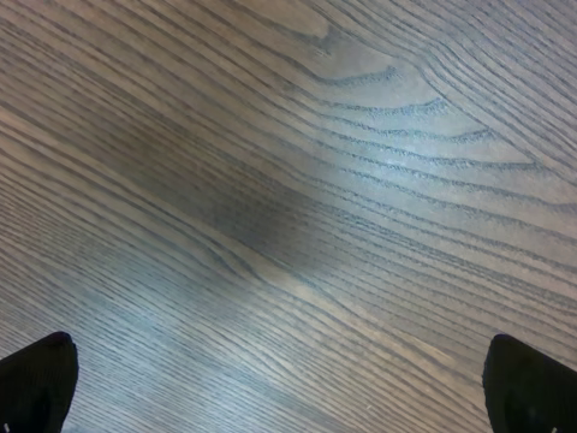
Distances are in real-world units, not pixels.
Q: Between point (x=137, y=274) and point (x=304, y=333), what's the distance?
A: 0.105 metres
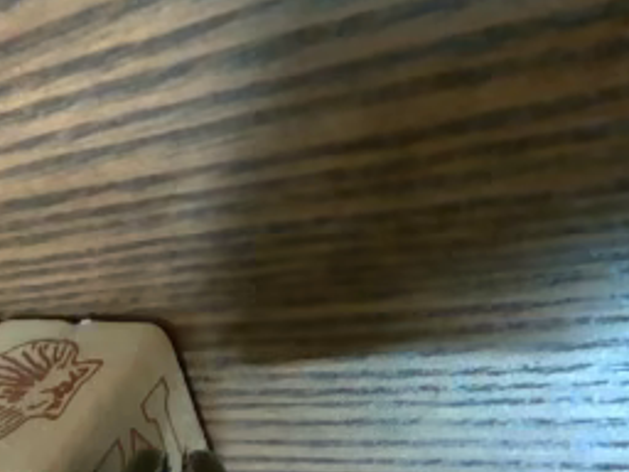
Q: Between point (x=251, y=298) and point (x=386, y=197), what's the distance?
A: 0.023 metres
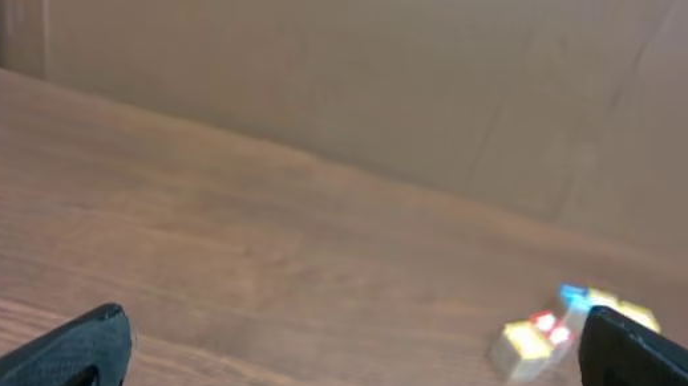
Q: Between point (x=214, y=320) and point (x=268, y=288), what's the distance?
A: 0.056 metres
